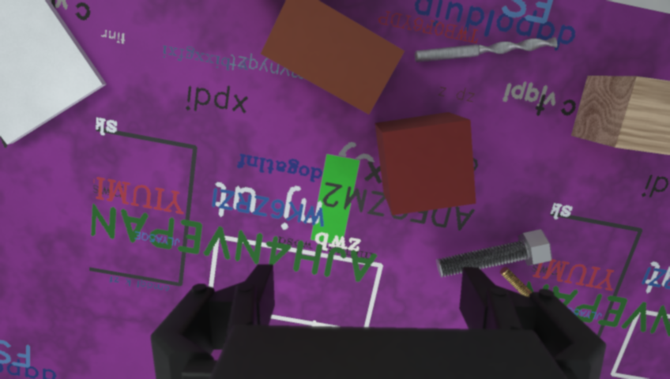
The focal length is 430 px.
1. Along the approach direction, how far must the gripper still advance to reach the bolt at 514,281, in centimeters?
9.4
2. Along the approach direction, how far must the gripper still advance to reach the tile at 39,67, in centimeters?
9.2
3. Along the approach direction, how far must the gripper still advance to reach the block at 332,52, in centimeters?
5.8
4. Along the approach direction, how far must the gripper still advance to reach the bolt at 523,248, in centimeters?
8.8
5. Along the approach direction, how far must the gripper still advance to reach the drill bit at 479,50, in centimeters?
9.8
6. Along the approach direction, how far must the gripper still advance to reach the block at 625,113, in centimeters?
6.3
